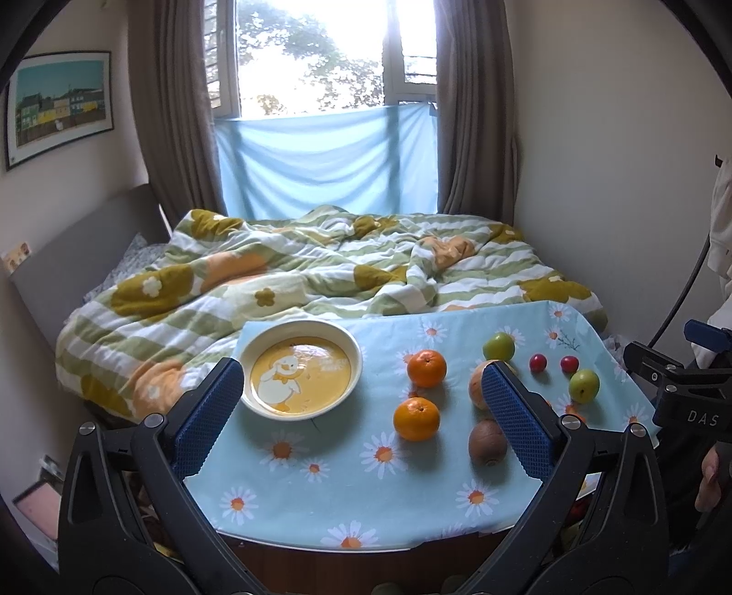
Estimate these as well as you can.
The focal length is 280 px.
Q1. Based on this photo, what's the distance between the kiwi near (487, 442) and the spot at pixel (239, 457)? Use a full sentence.
A1. The vector from the kiwi near (487, 442) to the spot at pixel (239, 457) has a length of 31.8 cm.

Q2. How much distance lies between the yellow duck bowl near (301, 369) and the spot at pixel (157, 177), point to point? Use a full sentence.
A2. The yellow duck bowl near (301, 369) and the spot at pixel (157, 177) are 159.0 cm apart.

Q3. Now determine: the yellow duck bowl near (301, 369) or the kiwi near (487, 442), which is farther from the camera? Use a full sentence.
A3. Of the yellow duck bowl near (301, 369) and the kiwi near (487, 442), the camera is farther from the yellow duck bowl.

Q4. the spot at pixel (394, 327) vs the spot at pixel (197, 132), which is further away
Use a full sentence.
A4. As for the spot at pixel (394, 327) and the spot at pixel (197, 132), the farther away is the spot at pixel (197, 132).

Q5. what is distance of the spot at pixel (468, 66) to the camera
Use a full sentence.
A5. Seen from the camera, the spot at pixel (468, 66) lies at a depth of 106.7 cm.

Q6. Check if the spot at pixel (239, 457) is closer to camera than the spot at pixel (322, 86). (yes/no)
A6. Yes.

Q7. Find the distance between the spot at pixel (157, 177) and the camera. Use a full sentence.
A7. The depth of the spot at pixel (157, 177) is 126.0 cm.

Q8. How far back from the lens is the spot at pixel (224, 61)? Use a full sentence.
A8. The depth at the spot at pixel (224, 61) is 112.9 cm.

